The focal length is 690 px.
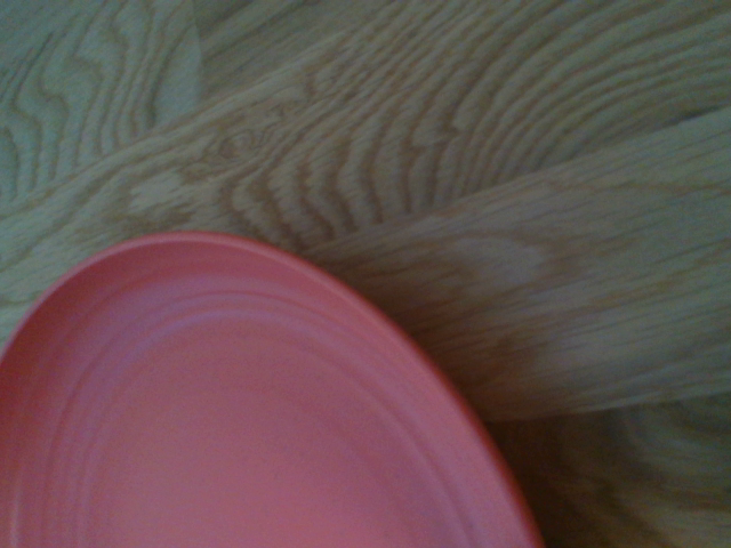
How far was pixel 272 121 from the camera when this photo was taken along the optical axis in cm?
18.5

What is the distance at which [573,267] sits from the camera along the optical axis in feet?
0.476

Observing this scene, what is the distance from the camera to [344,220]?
0.173 metres

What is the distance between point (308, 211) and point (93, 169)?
0.283ft

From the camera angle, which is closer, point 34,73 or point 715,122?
point 715,122

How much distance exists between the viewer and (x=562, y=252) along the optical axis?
146mm

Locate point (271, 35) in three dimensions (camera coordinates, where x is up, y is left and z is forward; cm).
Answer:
(6.2, 2.6, 18.6)

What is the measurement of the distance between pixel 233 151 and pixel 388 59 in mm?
52

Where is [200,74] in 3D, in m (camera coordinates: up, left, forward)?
(0.055, 0.048, 0.199)

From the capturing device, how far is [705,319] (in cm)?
13.3

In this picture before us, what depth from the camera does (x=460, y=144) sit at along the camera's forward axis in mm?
158

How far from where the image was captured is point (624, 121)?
0.141 m

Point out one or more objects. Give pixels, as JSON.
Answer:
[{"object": "plate", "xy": [240, 422]}]

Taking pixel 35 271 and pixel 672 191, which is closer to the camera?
pixel 672 191

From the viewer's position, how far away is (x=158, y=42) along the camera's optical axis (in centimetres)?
20.8

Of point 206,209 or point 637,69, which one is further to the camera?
point 206,209

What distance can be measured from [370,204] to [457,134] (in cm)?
2.7
